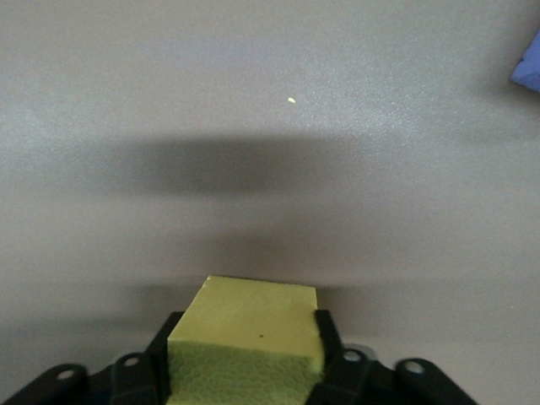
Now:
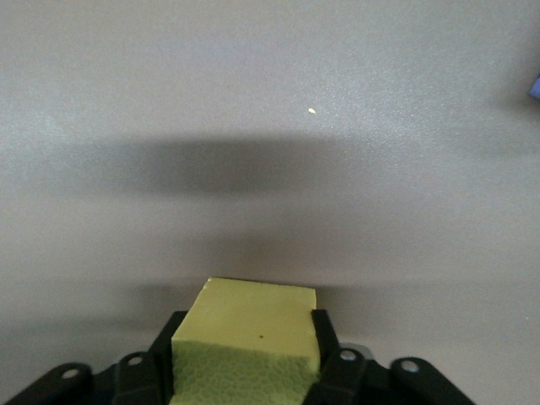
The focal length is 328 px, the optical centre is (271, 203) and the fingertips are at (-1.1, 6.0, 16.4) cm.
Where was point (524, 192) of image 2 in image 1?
[507, 180]
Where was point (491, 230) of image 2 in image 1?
[474, 218]
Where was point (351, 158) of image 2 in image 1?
[332, 147]
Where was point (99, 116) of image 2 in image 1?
[96, 117]
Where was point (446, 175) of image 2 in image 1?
[428, 164]
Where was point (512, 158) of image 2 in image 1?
[494, 145]
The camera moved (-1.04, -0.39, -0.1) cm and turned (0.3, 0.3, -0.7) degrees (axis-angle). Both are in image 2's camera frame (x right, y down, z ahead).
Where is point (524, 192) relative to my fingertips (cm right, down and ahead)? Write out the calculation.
In image 1: (507, 180)
Lens distortion: small
With the camera's turn undone = (507, 180) rotated by (-0.3, -0.3, 0.7) degrees = (505, 185)
Parallax in x = 505 − 524 = -19 px
Pixels from centre = 505 − 271 = 234 px
Depth = (focal length × move right − pixels from centre × move ahead) / parallax = (328 × (-1.04) − 234 × (-0.1)) / (-19) = (-341.12 − (-23.4)) / (-19) = -317.72 / (-19) = 16.7 cm
Right of the camera = (x − centre x) × depth / focal length = (524 − 271) × 16.7 / 328 = 12.9 cm
Down from the camera = (y − centre y) × depth / focal length = (192 − 203) × 16.7 / 328 = -0.6 cm
From the fingertips = (right, down, depth) − fingertips = (12.9, -0.6, 16.7) − (-1.1, 6.0, 16.4) = (14.0, -6.6, 0.3) cm
Between the fingers? no
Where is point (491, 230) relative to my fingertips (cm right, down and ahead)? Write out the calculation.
In image 1: (474, 218)
Lens distortion: small
With the camera's turn undone = (474, 218) rotated by (-0.3, -0.3, 0.7) degrees = (471, 222)
Parallax in x = 471 − 491 = -20 px
Pixels from centre = 471 − 271 = 200 px
Depth = (focal length × move right − pixels from centre × move ahead) / parallax = (328 × (-1.04) − 200 × (-0.1)) / (-20) = (-341.12 − (-20)) / (-20) = -321.12 / (-20) = 16.1 cm
Right of the camera = (x − centre x) × depth / focal length = (491 − 271) × 16.1 / 328 = 10.8 cm
Down from the camera = (y − centre y) × depth / focal length = (230 − 203) × 16.1 / 328 = 1.3 cm
From the fingertips = (right, down, depth) − fingertips = (10.8, 1.3, 16.1) − (-1.1, 6.0, 16.4) = (11.9, -4.7, -0.3) cm
Between the fingers? no
